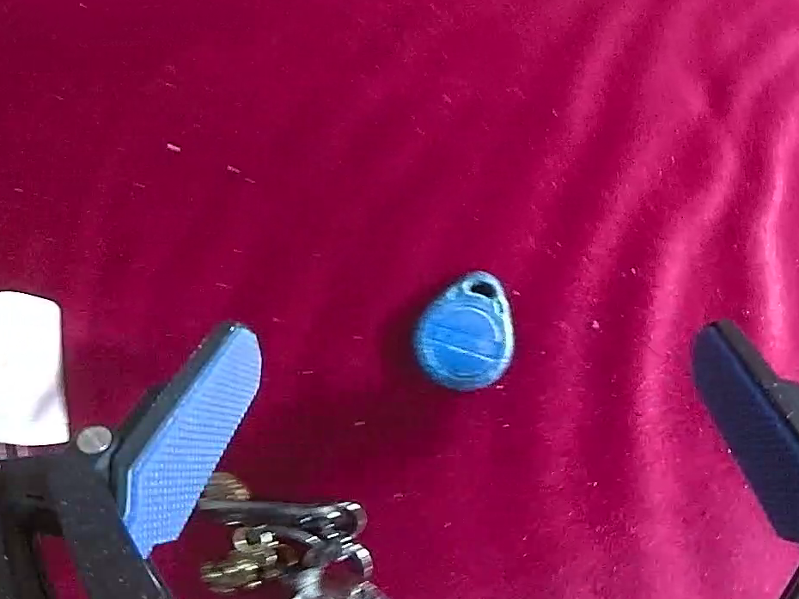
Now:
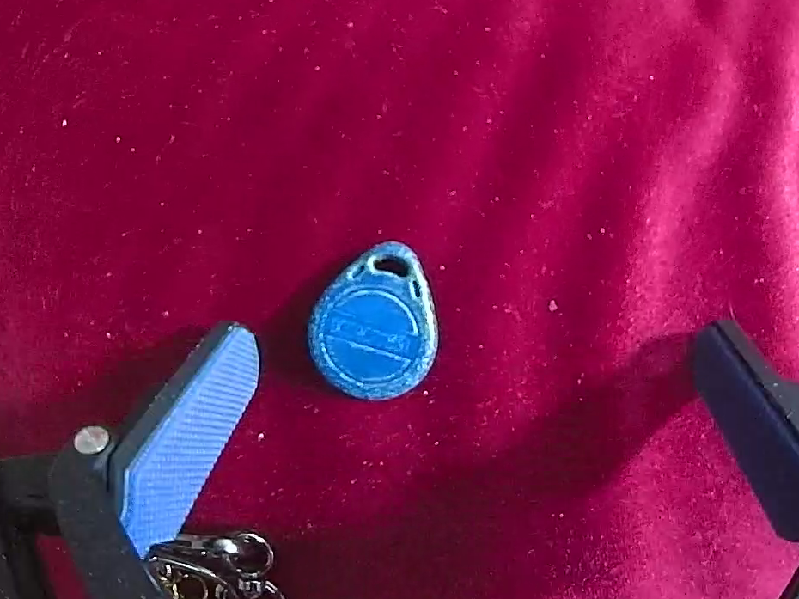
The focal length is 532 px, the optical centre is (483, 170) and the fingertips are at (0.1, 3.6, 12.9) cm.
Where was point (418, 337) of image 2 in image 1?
[500, 343]
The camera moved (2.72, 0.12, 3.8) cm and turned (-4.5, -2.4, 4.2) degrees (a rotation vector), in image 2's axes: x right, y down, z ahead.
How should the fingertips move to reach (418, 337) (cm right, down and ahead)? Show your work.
Match in image 1: (500, 343)
Lens distortion: small
Without the rotation = (500, 343) rotated by (4.5, 2.4, -4.2) degrees = (533, 296)
Disparity in x = 533 − 418 = 115 px
Pixels from centre = 533 − 483 = 50 px
Depth = (focal length × move right − pixels from centre × move ahead) / disparity = (532 × 2.72 − 50 × 3.8) / 115 = (1447.04 − 190) / 115 = 1257.04 / 115 = 10.9 cm
Right of the camera ≈ -1.4 cm
Down from the camera ≈ 3.6 cm
From the fingertips = (right, down, depth) − fingertips = (-1.4, 3.6, 10.9) − (0.1, 3.6, 12.9) = (-1.5, 0.0, -2.0) cm
Would the fingertips close on that exact spot? yes
